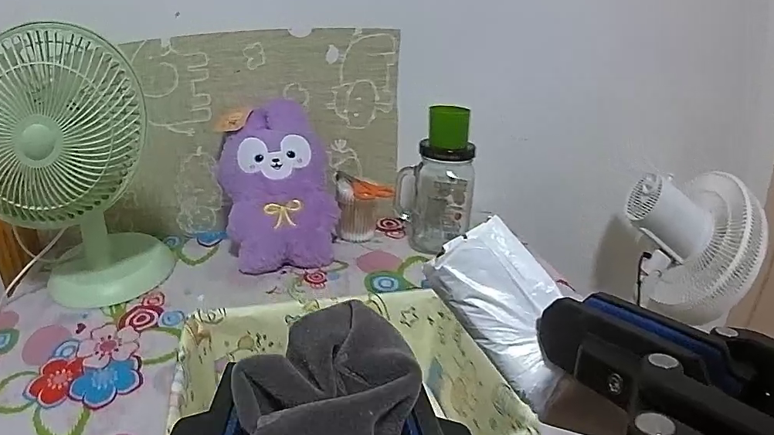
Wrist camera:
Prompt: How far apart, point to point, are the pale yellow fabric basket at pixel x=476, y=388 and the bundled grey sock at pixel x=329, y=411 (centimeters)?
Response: approx 22.4 cm

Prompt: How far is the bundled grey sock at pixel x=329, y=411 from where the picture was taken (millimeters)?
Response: The bundled grey sock at pixel x=329, y=411 sits about 91 mm away.

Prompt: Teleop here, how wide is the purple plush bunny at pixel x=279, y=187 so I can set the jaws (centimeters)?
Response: roughly 12.2 cm

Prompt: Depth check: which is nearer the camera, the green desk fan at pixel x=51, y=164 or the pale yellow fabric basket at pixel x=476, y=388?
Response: Looks like the pale yellow fabric basket.

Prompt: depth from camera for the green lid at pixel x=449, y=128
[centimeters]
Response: 53.8 cm or so.

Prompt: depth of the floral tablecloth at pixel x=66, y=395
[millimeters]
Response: Looks like 378 mm.

